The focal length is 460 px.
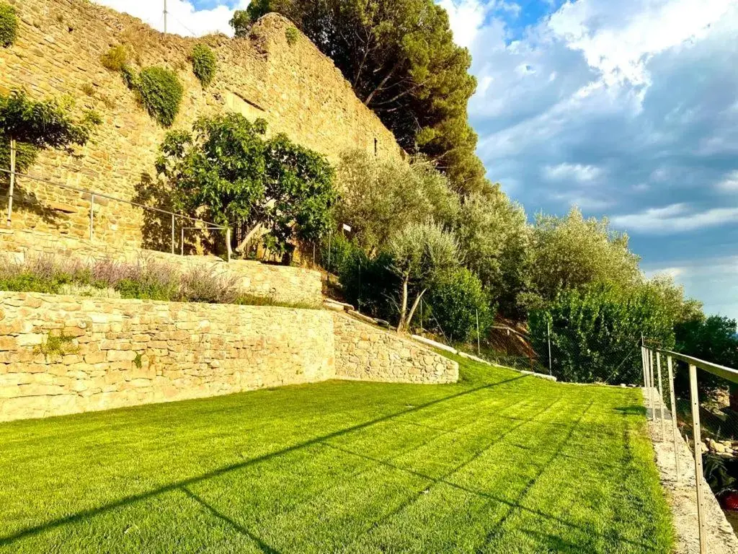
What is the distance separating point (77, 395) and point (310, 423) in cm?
370

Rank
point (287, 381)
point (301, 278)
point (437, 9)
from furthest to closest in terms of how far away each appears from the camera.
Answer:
point (437, 9) → point (301, 278) → point (287, 381)

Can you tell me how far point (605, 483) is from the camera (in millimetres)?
4277

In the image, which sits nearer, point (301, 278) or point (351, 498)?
point (351, 498)

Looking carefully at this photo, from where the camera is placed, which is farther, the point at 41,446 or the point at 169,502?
the point at 41,446

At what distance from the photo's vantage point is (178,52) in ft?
55.2

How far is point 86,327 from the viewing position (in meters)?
7.29

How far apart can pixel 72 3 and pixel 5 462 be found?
14.5 meters

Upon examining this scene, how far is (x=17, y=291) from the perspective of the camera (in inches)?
265

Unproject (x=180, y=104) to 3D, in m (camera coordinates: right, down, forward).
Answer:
(-6.80, -6.23, 16.52)

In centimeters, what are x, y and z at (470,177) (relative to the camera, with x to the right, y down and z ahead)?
(746, -725, 3350)

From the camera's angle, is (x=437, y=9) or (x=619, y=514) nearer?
(x=619, y=514)

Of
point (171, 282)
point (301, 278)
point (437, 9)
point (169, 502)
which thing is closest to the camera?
point (169, 502)

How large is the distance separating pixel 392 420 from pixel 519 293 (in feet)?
55.4

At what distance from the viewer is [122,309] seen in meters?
7.89

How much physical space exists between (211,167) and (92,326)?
7.44 meters

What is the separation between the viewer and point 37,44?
12.4 metres

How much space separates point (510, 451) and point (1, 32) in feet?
48.8

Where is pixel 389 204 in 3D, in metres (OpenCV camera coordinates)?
(0.94, -3.30, 20.84)

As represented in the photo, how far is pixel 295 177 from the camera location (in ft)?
48.8

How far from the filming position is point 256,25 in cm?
2220

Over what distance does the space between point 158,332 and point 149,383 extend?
922 mm

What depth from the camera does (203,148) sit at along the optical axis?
46.6 feet
